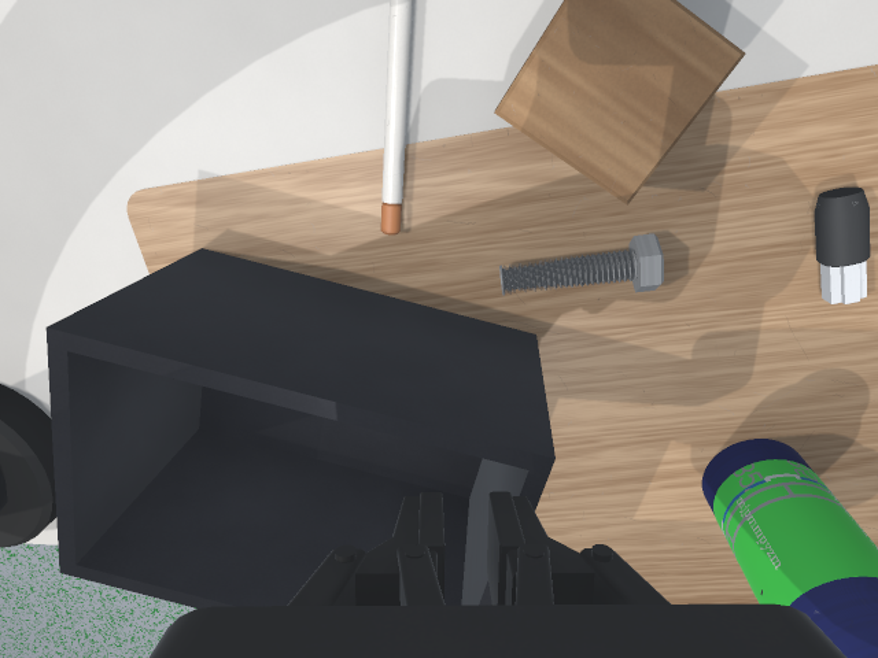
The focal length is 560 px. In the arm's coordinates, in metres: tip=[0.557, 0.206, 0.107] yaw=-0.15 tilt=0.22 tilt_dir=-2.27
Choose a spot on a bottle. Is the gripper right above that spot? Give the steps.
Bottle: pixel (796, 540)
Where the gripper would land: (477, 380)
Error right in the image ≈ 0.110 m
Error up in the image ≈ -0.025 m
Image right, in the arm's axes = (cos(yaw), sin(yaw)) = (cos(-0.15), sin(-0.15)) = (0.989, -0.149)
Image up, in the arm's axes = (-sin(yaw), cos(yaw)) = (0.149, 0.989)
Move = error right × image right + error up × image up = 0.110 × (0.989, -0.149) + (-0.025) × (0.149, 0.989) = (0.105, -0.041) m
Target = tip + move = (0.557, 0.206) + (0.105, -0.041) = (0.662, 0.165) m
Distance to move = √(0.105² + (-0.041)²) = 0.113 m
Lined up (within 0.02 m)? 0.113 ≥ 0.02, so no
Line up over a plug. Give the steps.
Plug: pixel (843, 243)
Where the gripper would land: (477, 380)
Error right in the image ≈ 0.121 m
Error up in the image ≈ 0.067 m
Image right, in the arm's axes = (cos(yaw), sin(yaw)) = (cos(-0.15), sin(-0.15)) = (0.989, -0.149)
Image up, in the arm's axes = (-sin(yaw), cos(yaw)) = (0.149, 0.989)
Move = error right × image right + error up × image up = 0.121 × (0.989, -0.149) + 0.067 × (0.149, 0.989) = (0.130, 0.048) m
Target = tip + move = (0.557, 0.206) + (0.130, 0.048) = (0.687, 0.254) m
Distance to move = √(0.130² + 0.048²) = 0.139 m
Already lined up (within 0.02 m)? 0.139 ≥ 0.02, so no
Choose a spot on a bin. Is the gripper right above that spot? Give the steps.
Bin: pixel (266, 470)
Where the gripper would land: (477, 380)
Error right in the image ≈ -0.091 m
Error up in the image ≈ -0.042 m
Image right, in the arm's axes = (cos(yaw), sin(yaw)) = (cos(-0.15), sin(-0.15)) = (0.989, -0.149)
Image up, in the arm's axes = (-sin(yaw), cos(yaw)) = (0.149, 0.989)
Move = error right × image right + error up × image up = -0.091 × (0.989, -0.149) + (-0.042) × (0.149, 0.989) = (-0.096, -0.028) m
Target = tip + move = (0.557, 0.206) + (-0.096, -0.028) = (0.461, 0.178) m
Distance to move = √((-0.096)² + (-0.028)²) = 0.100 m
Lined up (within 0.02 m)? 0.100 ≥ 0.02, so no
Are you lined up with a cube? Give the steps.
Cube: pixel (618, 87)
Where the gripper would land: (477, 380)
Error right in the image ≈ 0.034 m
Error up in the image ≈ 0.114 m
Image right, in the arm's axes = (cos(yaw), sin(yaw)) = (cos(-0.15), sin(-0.15)) = (0.989, -0.149)
Image up, in the arm's axes = (-sin(yaw), cos(yaw)) = (0.149, 0.989)
Move = error right × image right + error up × image up = 0.034 × (0.989, -0.149) + 0.114 × (0.149, 0.989) = (0.051, 0.108) m
Target = tip + move = (0.557, 0.206) + (0.051, 0.108) = (0.608, 0.314) m
Distance to move = √(0.051² + 0.108²) = 0.119 m
Lined up (within 0.02 m)? 0.119 ≥ 0.02, so no
